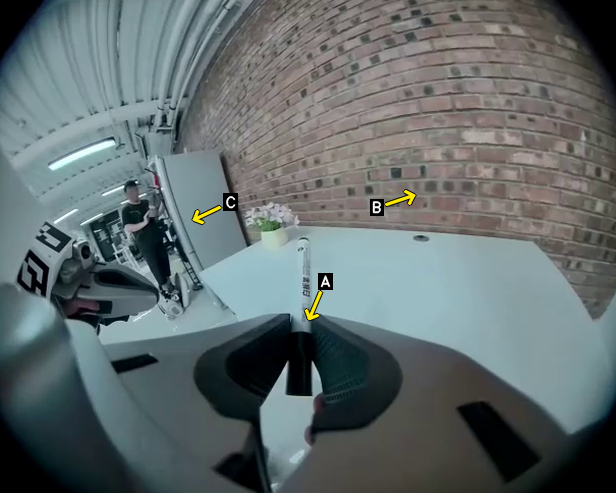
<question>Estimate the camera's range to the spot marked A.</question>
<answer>0.112 metres.</answer>
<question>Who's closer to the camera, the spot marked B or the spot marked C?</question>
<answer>The spot marked B.</answer>
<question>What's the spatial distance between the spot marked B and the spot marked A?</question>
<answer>0.637 metres.</answer>
